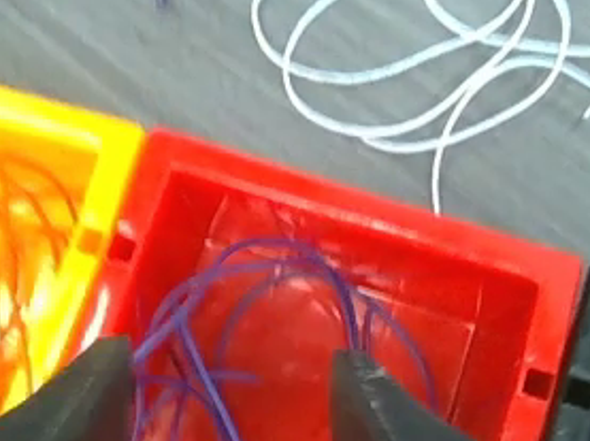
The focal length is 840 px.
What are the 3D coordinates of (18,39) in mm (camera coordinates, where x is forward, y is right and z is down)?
(322, -108, -70)

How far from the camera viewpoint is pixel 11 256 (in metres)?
0.293

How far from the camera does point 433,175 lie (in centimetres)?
29.9

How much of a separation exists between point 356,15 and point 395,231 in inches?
5.06

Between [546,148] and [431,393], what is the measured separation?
0.098 meters

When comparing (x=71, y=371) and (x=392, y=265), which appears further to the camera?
(x=392, y=265)

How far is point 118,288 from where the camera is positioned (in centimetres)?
21.8

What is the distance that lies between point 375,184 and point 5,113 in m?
0.134

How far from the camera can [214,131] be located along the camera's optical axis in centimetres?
31.0

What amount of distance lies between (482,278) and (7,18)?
0.211m

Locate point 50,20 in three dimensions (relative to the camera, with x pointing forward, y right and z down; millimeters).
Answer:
(323, -96, -78)

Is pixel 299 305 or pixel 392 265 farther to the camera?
pixel 299 305

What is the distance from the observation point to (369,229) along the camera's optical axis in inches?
8.71

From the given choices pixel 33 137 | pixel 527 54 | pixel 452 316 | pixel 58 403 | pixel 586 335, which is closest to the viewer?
pixel 58 403

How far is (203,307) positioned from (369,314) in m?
0.057

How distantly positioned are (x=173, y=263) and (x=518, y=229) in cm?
12.5

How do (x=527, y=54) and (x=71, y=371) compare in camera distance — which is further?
(x=527, y=54)

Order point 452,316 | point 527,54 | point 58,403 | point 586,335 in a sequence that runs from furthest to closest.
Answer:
point 527,54 > point 452,316 > point 586,335 > point 58,403

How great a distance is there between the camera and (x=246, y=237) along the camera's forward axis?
26.3cm

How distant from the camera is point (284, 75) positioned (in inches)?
12.41

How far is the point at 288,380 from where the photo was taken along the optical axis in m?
0.281

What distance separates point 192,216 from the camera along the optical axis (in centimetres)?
25.4

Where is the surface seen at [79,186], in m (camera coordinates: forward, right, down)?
(0.258, -0.067, -0.010)
